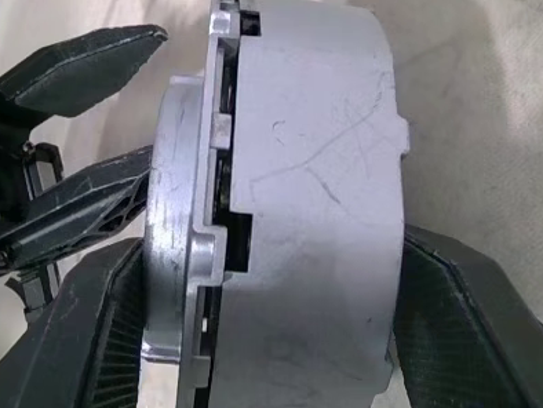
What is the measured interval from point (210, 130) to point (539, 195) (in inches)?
2.37

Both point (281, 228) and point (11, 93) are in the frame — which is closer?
point (281, 228)

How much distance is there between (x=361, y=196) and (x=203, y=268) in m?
0.027

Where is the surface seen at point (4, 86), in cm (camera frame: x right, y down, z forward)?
(-8.6, -3.8, 16.7)

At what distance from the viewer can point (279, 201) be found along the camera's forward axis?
0.274 ft

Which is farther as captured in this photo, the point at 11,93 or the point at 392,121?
the point at 11,93

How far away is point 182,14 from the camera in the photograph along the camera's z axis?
22.4cm

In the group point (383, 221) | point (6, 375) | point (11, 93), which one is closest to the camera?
point (6, 375)

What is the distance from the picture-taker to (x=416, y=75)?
128mm

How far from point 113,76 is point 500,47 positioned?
11.7 cm

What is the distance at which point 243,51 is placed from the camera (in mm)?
94

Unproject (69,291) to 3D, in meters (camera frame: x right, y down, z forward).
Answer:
(-0.029, 0.012, 0.075)

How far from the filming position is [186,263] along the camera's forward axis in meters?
0.086

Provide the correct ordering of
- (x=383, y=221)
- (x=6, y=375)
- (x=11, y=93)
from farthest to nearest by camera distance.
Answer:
(x=11, y=93)
(x=383, y=221)
(x=6, y=375)

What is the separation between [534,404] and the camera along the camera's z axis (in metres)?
0.062

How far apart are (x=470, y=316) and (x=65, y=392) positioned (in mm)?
50

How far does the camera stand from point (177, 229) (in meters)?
0.091

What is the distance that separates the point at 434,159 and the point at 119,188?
0.077 metres

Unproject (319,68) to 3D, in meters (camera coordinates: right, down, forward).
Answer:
(0.008, -0.024, 0.096)

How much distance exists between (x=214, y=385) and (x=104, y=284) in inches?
1.01

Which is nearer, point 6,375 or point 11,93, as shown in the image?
point 6,375

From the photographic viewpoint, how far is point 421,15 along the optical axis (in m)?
0.129

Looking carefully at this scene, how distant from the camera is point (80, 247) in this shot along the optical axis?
0.525ft
